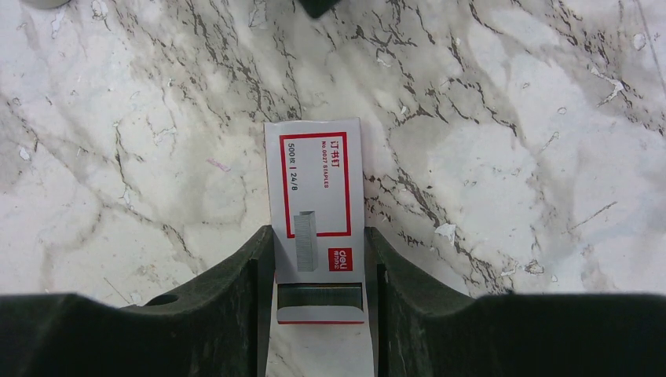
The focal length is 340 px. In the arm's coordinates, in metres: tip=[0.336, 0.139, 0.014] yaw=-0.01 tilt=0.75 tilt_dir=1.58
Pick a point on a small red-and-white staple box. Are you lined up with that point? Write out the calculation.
Small red-and-white staple box: pixel (314, 181)
Where the gripper would land, going straight down: (323, 233)
Error right in the picture ~ -0.003 m
Error up in the picture ~ 0.024 m
Picture right, in the arm's axes = (cos(yaw), sin(yaw)) = (cos(-0.01), sin(-0.01)) = (1.000, -0.010)
Picture up, in the arm's axes = (-sin(yaw), cos(yaw)) = (0.010, 1.000)
Move = error right * picture right + error up * picture up = -0.003 * (1.000, -0.010) + 0.024 * (0.010, 1.000) = (-0.003, 0.024) m
New position = tip + move = (0.336, 0.139) + (-0.003, 0.024) = (0.333, 0.163) m
Length of the move = sqrt((-0.003)**2 + 0.024**2) = 0.024 m
Lined up (within 0.02 m)? 0.024 >= 0.02, so no
